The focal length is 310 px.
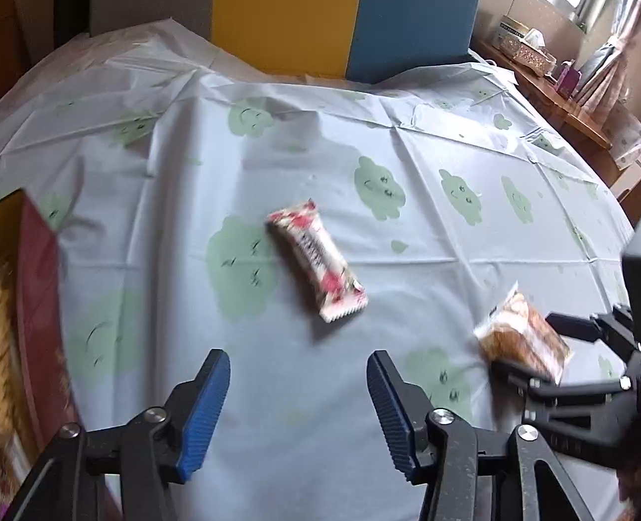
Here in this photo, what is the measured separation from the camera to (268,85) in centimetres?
30.9

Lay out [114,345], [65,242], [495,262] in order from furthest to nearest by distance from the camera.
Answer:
[495,262] > [65,242] > [114,345]

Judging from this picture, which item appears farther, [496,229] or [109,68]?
[109,68]

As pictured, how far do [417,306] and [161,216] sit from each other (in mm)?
183

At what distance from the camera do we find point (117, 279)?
16.2cm

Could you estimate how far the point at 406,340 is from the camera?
18.1 cm

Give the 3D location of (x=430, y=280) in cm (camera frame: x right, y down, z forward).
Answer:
(7.9, 1.4, 21.0)

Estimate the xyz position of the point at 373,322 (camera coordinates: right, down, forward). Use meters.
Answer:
(0.033, 0.038, 0.182)

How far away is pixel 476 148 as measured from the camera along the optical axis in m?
0.333

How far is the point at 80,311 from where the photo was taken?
14.3cm

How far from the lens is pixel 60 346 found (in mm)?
122

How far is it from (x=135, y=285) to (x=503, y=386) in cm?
25.6

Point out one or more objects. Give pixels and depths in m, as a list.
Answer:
- red-and-gold box (41, 306): 0.113 m

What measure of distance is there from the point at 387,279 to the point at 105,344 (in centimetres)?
18.3

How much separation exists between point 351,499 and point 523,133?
732mm

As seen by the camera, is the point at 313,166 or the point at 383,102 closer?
the point at 313,166

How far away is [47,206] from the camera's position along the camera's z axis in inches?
6.94

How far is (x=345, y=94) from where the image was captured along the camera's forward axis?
1.067 ft
